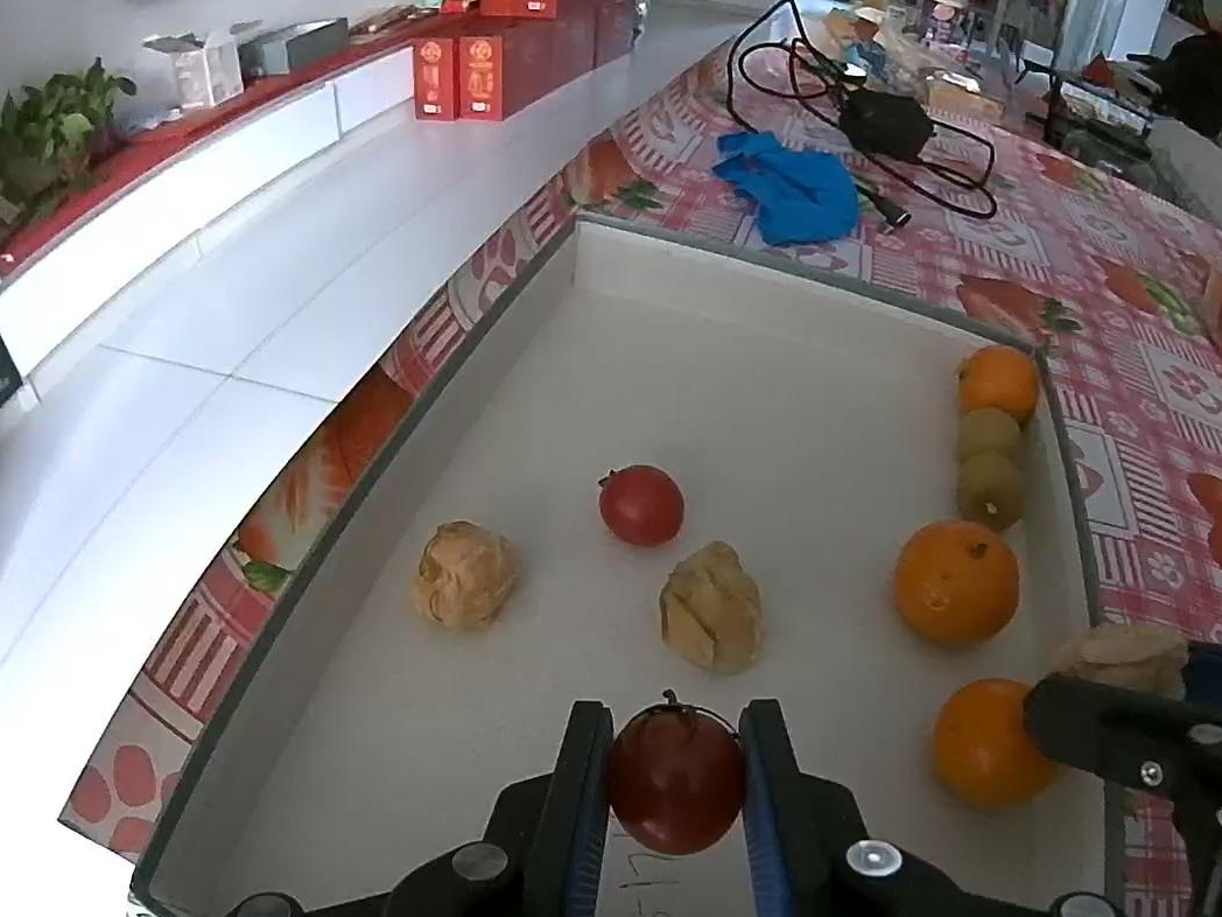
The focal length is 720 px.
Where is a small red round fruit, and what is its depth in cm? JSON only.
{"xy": [643, 506], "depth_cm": 20.1}
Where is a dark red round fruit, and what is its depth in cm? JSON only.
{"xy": [674, 782], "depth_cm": 10.4}
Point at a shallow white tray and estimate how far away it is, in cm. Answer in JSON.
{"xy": [760, 309], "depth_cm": 29.1}
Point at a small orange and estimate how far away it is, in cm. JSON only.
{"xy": [1001, 383], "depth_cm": 25.5}
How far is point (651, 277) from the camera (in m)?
0.292
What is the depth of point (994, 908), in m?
0.071
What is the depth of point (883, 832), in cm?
16.5
